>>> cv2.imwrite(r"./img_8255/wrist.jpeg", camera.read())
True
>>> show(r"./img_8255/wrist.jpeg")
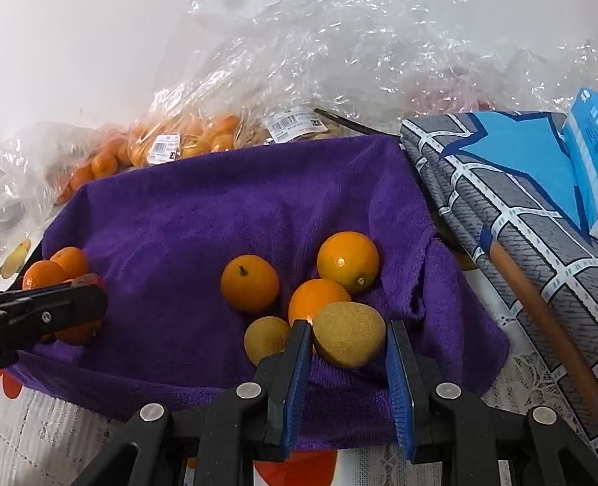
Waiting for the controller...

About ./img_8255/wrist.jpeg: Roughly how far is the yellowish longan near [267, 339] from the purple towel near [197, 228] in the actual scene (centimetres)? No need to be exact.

14 centimetres

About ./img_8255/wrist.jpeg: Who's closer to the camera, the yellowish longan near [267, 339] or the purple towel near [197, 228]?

the yellowish longan

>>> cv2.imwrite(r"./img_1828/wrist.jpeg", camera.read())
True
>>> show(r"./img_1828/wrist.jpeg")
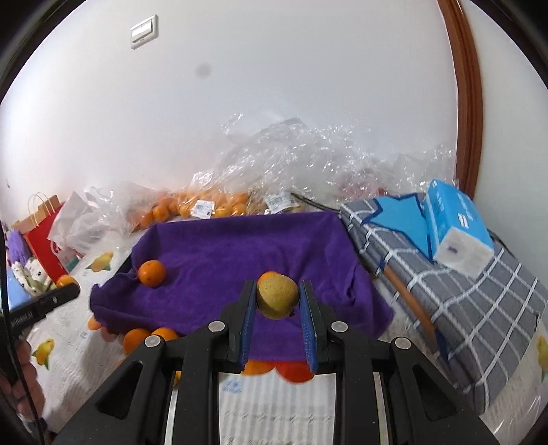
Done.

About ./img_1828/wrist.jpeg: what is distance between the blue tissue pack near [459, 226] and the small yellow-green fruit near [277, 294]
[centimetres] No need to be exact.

23 centimetres

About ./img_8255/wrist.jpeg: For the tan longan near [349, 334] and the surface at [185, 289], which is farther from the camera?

the surface at [185, 289]

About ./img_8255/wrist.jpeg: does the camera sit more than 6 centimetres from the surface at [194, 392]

yes

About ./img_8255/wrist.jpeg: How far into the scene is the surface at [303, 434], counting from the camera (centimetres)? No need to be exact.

11 centimetres

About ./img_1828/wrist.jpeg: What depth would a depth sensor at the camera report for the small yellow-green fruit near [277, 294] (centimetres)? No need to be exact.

11 centimetres

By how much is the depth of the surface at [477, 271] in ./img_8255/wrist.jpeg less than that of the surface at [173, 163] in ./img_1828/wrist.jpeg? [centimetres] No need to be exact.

30 centimetres

